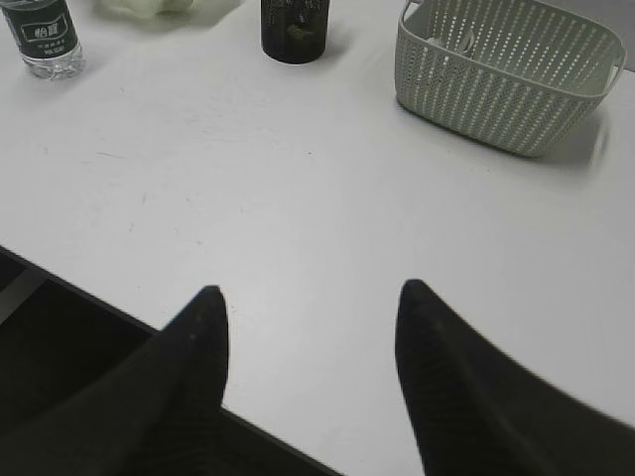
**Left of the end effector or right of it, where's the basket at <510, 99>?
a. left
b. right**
b. right

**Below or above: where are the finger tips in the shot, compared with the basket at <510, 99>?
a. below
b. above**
a. below

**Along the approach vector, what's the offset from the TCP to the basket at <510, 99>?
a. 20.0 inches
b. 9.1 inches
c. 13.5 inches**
c. 13.5 inches

